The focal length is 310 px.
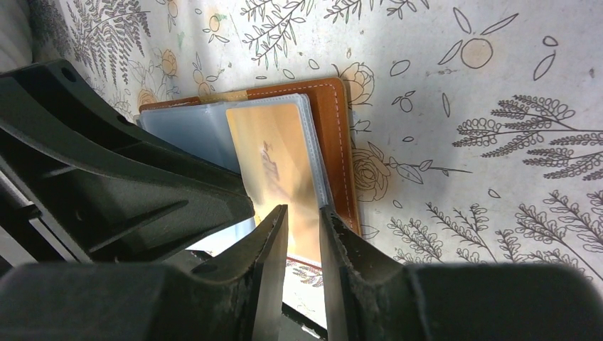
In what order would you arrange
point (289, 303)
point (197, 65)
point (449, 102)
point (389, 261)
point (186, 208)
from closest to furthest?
point (389, 261) → point (449, 102) → point (186, 208) → point (197, 65) → point (289, 303)

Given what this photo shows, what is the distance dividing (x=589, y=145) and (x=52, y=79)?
21.2cm

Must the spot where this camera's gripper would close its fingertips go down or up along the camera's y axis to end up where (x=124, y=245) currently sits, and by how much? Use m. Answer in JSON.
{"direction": "down", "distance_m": 0.019}

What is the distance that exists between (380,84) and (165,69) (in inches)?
6.23

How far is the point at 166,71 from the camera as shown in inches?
8.26

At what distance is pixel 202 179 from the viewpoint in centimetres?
17.7

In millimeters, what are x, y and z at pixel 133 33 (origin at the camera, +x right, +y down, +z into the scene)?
(-124, -102, 220)

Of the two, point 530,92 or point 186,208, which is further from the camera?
point 186,208

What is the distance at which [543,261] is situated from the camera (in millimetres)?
106

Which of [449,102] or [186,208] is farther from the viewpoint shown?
[186,208]

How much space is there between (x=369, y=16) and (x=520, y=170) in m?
0.076

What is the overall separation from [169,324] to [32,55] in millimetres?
497

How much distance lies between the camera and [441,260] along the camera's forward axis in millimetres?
130

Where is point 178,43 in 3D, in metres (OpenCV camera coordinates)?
(-0.079, -0.082, 0.191)

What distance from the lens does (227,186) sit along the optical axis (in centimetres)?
18.1

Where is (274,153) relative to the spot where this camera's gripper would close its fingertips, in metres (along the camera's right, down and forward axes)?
(-0.014, -0.028, 0.004)

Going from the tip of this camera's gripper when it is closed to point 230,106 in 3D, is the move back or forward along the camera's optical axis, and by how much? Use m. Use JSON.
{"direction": "forward", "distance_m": 0.018}

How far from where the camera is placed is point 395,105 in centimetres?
12.0

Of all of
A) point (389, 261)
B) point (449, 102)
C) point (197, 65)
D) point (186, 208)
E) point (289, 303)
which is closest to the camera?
point (389, 261)

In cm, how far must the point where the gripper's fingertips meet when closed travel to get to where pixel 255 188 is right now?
3.7

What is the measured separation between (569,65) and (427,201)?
0.206 ft

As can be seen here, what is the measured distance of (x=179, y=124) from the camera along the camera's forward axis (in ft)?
0.629

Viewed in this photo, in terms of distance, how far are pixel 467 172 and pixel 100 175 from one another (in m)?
0.148

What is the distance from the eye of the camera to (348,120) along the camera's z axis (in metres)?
0.135

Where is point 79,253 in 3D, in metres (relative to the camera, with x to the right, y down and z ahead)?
(-0.102, 0.036, 0.138)

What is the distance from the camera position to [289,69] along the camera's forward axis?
0.478 feet

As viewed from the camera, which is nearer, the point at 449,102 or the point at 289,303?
the point at 449,102
